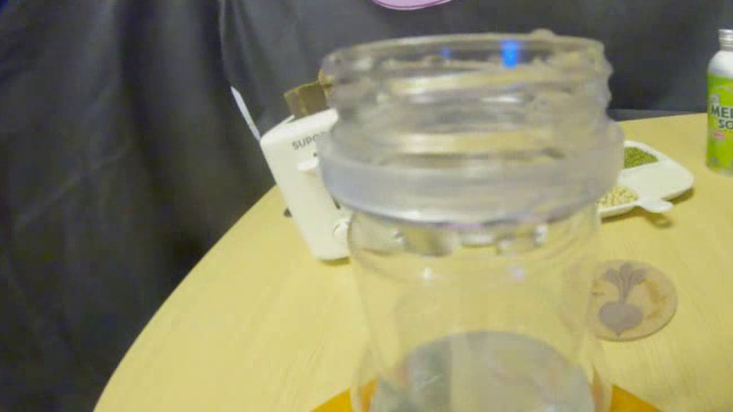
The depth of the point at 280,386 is 0.27 m.
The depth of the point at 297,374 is 0.27 m.
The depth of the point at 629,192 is 0.31 m.
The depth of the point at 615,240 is 0.27 m.
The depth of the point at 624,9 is 0.49 m.
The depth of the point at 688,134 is 0.40 m.
